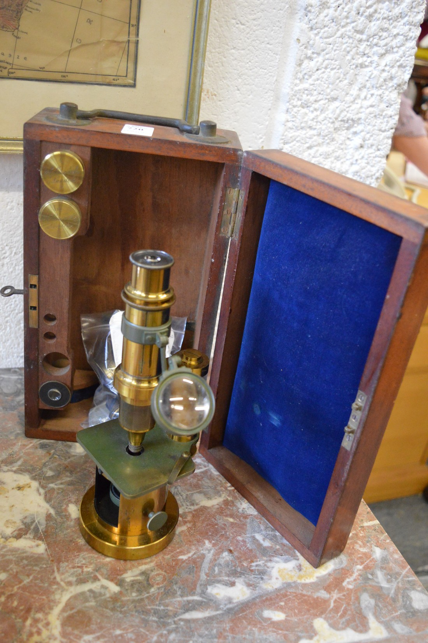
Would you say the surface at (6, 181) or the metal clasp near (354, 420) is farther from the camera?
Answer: surface at (6, 181)
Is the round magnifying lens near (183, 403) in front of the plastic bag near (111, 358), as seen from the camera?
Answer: yes
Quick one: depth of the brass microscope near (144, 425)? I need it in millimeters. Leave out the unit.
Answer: 647
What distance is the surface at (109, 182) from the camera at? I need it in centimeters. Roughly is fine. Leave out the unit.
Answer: 74
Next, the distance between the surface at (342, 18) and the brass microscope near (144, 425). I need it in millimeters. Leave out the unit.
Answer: 442
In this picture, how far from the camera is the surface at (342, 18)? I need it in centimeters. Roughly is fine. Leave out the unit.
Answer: 80
